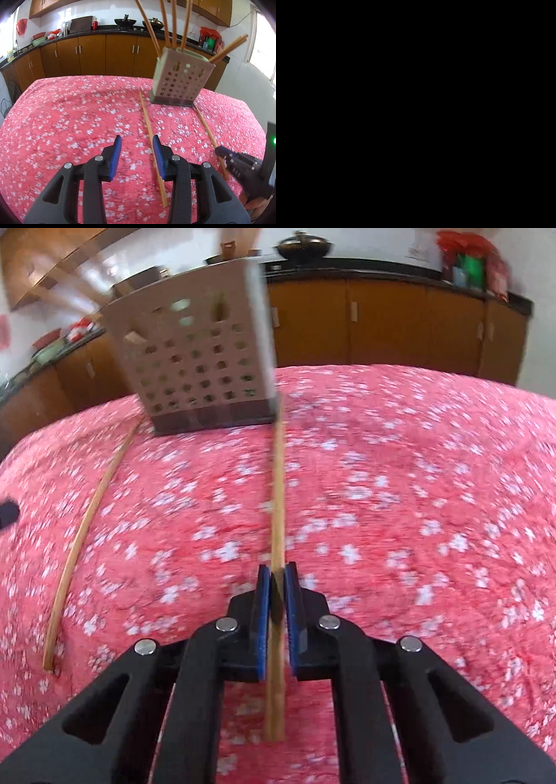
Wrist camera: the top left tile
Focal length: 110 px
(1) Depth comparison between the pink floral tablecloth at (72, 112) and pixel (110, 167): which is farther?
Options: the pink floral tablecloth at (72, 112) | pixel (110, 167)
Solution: the pink floral tablecloth at (72, 112)
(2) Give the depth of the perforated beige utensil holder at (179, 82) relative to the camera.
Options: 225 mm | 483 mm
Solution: 225 mm
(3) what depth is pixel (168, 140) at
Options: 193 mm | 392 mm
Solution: 193 mm
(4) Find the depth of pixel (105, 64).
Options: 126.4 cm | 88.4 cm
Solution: 126.4 cm
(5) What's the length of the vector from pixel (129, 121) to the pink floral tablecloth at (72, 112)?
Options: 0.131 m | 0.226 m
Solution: 0.131 m
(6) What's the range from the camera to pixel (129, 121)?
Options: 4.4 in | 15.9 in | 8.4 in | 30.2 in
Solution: 8.4 in
